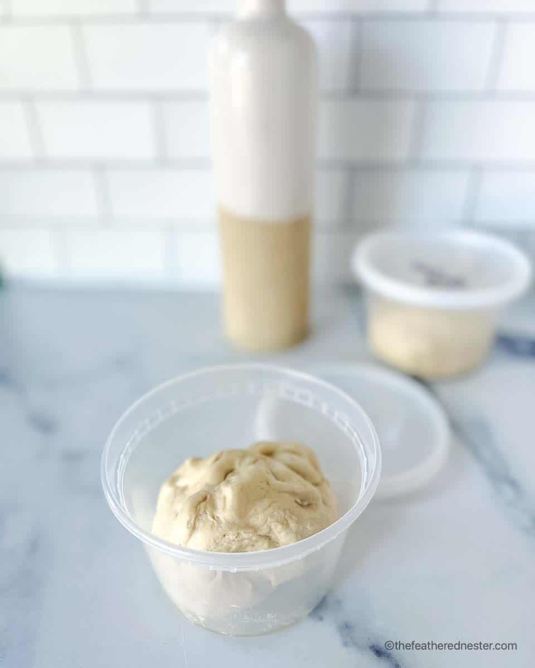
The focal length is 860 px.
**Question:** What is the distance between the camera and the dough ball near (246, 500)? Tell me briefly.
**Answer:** Somewhere near 36.8 cm.

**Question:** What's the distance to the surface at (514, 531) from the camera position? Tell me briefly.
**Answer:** Roughly 41.7 cm.

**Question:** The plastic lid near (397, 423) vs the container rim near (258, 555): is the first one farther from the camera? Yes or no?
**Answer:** yes

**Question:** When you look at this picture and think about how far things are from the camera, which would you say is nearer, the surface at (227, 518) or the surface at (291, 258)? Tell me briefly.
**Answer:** The surface at (227, 518) is closer to the camera.

